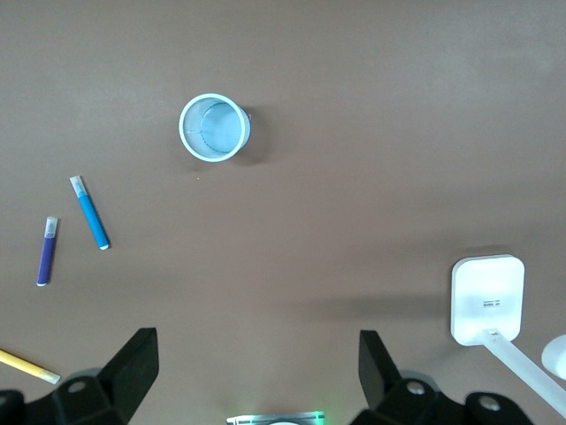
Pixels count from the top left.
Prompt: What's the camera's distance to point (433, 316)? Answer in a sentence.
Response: It's roughly 627 millimetres from the lens.

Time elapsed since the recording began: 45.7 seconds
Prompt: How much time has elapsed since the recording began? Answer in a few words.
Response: 45.7 seconds

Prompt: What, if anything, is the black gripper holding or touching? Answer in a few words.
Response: nothing

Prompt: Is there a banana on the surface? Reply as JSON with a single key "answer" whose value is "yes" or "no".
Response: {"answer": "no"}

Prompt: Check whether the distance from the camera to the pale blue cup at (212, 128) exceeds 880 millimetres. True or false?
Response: False.

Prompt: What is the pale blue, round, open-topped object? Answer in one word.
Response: cup

